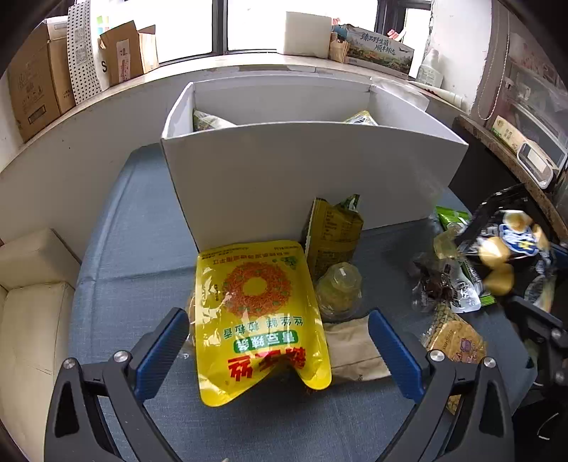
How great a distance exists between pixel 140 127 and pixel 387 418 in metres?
0.539

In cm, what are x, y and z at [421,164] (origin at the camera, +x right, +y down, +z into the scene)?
(13.0, -7.5, 16.1)

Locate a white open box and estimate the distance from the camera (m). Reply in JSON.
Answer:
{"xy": [312, 178], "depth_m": 0.149}

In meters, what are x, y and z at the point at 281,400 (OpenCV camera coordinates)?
(0.001, 0.109, 0.127)

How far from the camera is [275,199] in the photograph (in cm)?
15.6

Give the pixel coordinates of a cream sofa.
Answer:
[32, 306]

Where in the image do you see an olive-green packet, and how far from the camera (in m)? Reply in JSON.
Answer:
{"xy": [334, 231], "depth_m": 0.166}

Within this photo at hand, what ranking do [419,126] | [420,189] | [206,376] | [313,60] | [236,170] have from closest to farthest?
[206,376] < [236,170] < [420,189] < [419,126] < [313,60]

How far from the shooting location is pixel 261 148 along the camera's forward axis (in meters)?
0.120

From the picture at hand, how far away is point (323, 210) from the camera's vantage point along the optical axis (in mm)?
165

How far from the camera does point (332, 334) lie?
0.464 ft

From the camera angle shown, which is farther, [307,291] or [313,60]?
[313,60]

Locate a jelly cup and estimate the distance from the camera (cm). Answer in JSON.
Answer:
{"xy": [339, 288], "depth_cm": 15.3}

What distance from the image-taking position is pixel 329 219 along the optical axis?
0.165 metres

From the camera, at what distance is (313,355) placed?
11.8 cm

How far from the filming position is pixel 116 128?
11.27 inches

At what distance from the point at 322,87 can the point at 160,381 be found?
0.370 metres

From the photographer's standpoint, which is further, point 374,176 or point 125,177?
point 125,177

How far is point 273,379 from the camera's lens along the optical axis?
0.447ft

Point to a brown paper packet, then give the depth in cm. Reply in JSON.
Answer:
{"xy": [355, 352], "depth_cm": 13.3}

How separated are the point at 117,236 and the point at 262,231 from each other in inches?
6.97

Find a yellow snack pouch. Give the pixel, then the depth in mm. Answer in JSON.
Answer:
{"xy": [257, 313], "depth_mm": 131}

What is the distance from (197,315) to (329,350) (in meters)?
0.092
